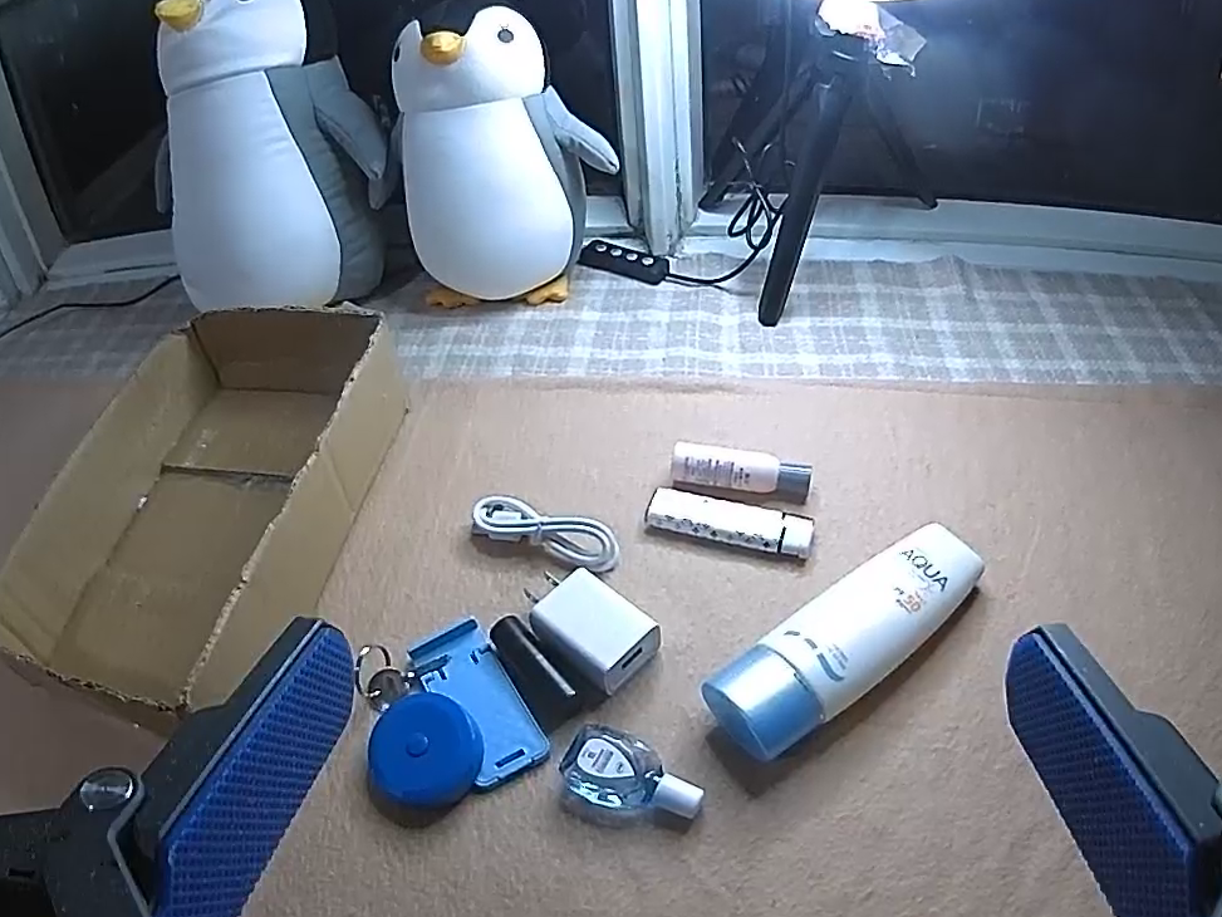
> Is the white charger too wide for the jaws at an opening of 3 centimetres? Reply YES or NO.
YES
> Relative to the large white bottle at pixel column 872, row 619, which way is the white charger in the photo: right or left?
left
